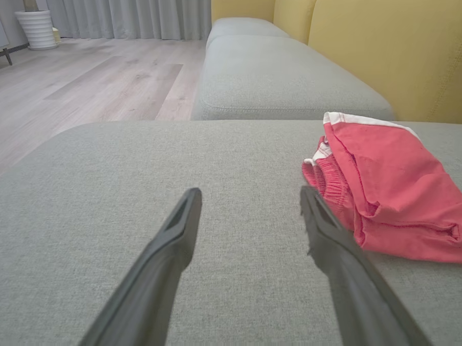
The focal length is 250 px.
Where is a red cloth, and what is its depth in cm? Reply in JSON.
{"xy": [391, 194], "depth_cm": 23.1}
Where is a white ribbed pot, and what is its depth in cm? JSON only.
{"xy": [35, 20], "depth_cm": 250.4}
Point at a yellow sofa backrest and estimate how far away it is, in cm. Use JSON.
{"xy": [451, 42], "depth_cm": 56.1}
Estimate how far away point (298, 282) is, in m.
0.207
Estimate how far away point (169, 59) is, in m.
2.448
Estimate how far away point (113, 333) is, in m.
0.052
